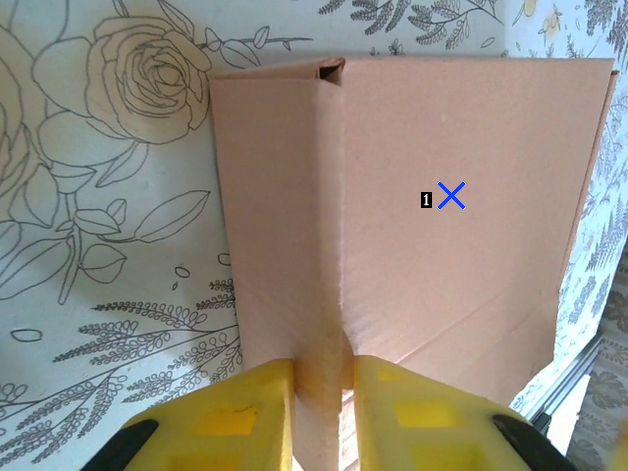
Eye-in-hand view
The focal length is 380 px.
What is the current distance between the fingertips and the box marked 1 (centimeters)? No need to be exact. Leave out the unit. 5
